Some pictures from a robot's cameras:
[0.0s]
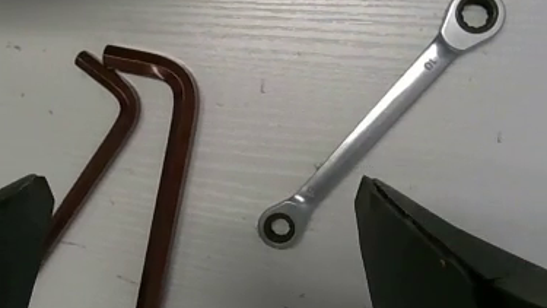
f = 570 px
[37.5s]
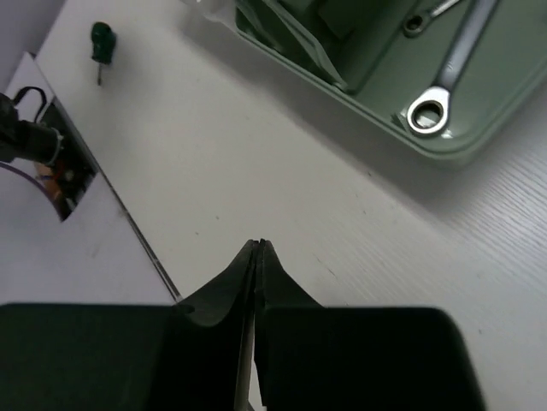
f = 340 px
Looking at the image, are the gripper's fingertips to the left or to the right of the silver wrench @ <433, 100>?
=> left
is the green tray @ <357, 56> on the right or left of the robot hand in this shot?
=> right
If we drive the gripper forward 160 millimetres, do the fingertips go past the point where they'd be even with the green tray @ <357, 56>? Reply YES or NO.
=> NO
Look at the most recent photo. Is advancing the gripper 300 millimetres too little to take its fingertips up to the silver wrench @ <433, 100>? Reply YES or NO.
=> NO
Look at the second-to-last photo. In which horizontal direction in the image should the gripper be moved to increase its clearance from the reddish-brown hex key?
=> right
